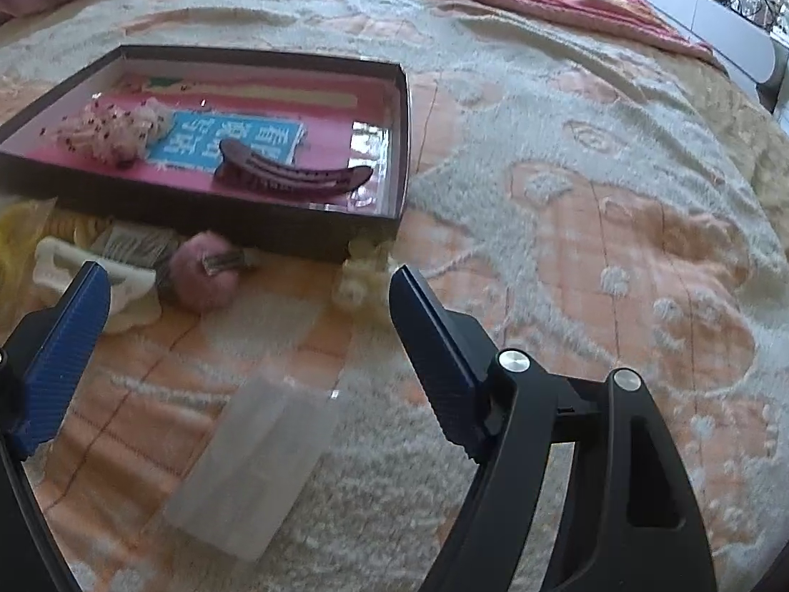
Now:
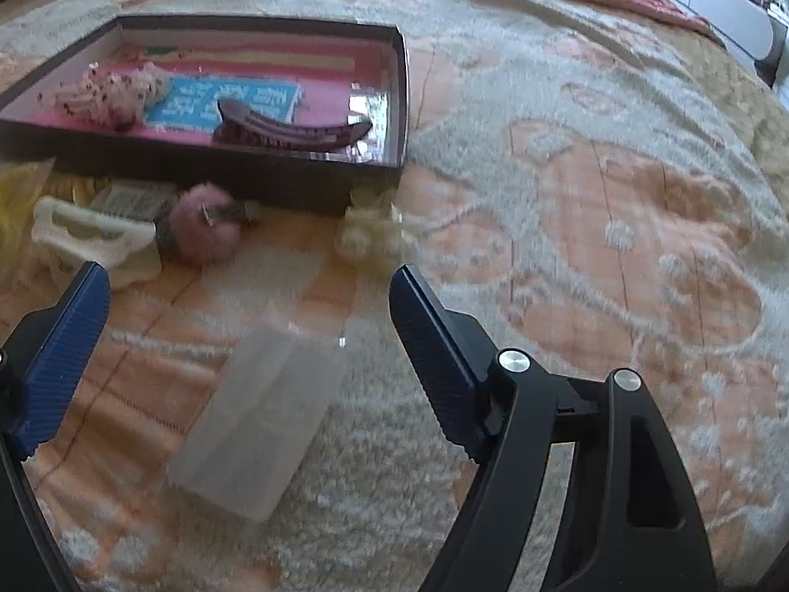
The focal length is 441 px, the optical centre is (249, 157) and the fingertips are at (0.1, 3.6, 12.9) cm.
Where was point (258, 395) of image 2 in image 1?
[253, 444]
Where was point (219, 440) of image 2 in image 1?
[215, 486]
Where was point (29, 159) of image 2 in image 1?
[31, 196]
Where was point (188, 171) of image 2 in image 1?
[188, 215]
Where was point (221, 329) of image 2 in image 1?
[218, 377]
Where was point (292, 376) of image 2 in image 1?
[286, 427]
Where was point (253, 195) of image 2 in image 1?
[252, 241]
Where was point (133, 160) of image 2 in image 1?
[134, 203]
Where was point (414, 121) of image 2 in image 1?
[415, 164]
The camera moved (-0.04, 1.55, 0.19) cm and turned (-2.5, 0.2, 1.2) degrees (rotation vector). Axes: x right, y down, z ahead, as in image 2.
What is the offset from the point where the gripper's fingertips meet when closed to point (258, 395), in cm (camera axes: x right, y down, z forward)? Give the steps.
Same point in image 1: (253, 444)
Lens distortion: too large to triangulate
Estimated depth ≈ 13.7 cm
Right of the camera ≈ 0.3 cm
Down from the camera ≈ 8.3 cm
Offset = (right, down, depth) − fingertips = (0.3, 8.3, 13.7) − (0.1, 3.6, 12.9) = (0.2, 4.7, 0.8) cm
If I closed now, would that point be between the fingertips? no
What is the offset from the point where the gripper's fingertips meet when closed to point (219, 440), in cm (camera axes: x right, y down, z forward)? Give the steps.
Same point in image 1: (215, 486)
Lens distortion: too large to triangulate
Estimated depth ≈ 12.5 cm
Right of the camera ≈ -1.0 cm
Down from the camera ≈ 9.5 cm
Offset = (right, down, depth) − fingertips = (-1.0, 9.5, 12.5) − (0.1, 3.6, 12.9) = (-1.1, 5.9, -0.4) cm
If I closed now, would that point be between the fingertips? no
